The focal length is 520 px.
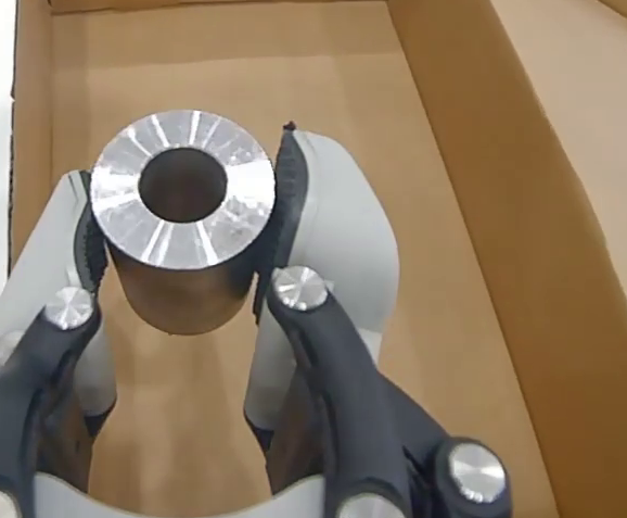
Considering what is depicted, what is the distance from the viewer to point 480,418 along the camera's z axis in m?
0.245

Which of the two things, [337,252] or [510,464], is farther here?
[510,464]

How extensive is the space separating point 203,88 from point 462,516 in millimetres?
233

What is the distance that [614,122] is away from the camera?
0.263m

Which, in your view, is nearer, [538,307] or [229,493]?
[229,493]

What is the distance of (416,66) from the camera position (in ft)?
0.952

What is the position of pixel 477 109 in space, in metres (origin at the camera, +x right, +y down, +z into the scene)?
(0.077, -0.070, 0.254)

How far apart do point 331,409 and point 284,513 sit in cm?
1.6

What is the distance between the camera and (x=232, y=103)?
261mm

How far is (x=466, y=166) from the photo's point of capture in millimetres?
265

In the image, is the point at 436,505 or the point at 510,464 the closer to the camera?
the point at 436,505

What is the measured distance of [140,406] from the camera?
21.0 cm

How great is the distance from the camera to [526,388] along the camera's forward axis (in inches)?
9.87

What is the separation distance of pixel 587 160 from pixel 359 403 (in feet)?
0.620

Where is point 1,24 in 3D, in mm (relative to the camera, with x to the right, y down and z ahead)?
(-170, -127, 245)

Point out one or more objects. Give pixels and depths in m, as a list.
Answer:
- steel sleeve [177,287]: 0.106 m

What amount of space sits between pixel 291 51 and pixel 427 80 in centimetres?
7.5

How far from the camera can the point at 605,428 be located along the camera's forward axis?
0.217 meters
